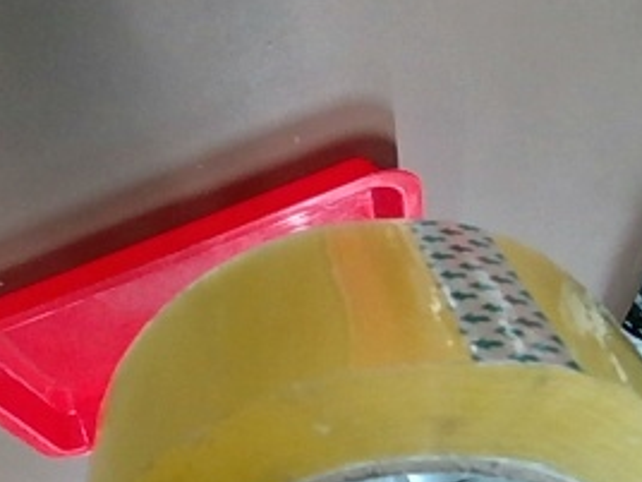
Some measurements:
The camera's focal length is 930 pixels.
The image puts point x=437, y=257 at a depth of 0.152 meters.
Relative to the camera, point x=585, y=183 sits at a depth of 0.714 meters.
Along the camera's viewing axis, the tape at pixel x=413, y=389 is 0.122 meters out.
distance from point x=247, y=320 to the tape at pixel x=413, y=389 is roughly 0.031 meters
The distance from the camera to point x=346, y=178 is 0.545 meters.
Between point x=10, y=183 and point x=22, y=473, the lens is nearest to point x=10, y=183.
